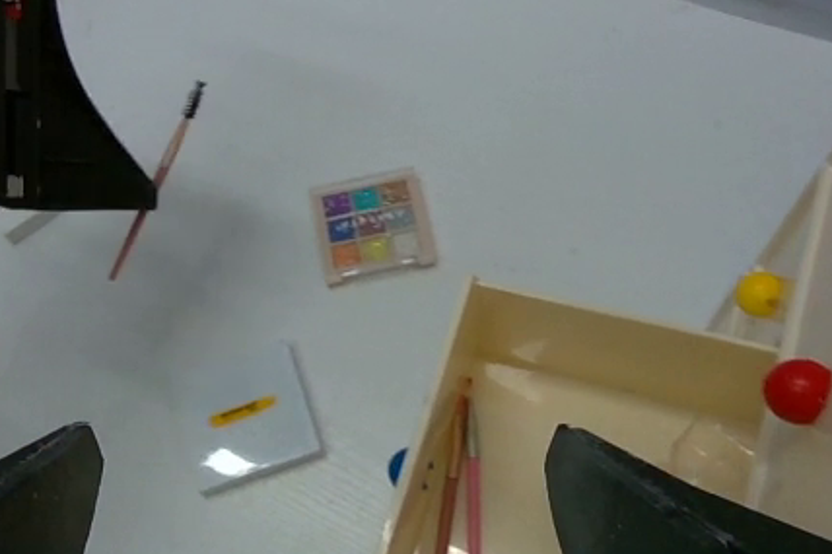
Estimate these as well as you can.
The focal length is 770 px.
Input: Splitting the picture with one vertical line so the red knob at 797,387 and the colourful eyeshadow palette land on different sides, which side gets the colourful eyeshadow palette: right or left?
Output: left
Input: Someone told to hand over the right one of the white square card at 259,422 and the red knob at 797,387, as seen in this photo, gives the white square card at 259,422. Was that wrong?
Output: yes
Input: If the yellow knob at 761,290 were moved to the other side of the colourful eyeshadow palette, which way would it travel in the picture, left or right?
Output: left
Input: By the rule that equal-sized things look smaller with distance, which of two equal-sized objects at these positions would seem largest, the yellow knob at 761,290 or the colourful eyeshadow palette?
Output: the yellow knob
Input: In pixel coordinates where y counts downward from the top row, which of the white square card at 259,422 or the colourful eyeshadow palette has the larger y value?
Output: the white square card
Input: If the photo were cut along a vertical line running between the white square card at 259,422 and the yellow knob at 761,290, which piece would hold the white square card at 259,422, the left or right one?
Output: left
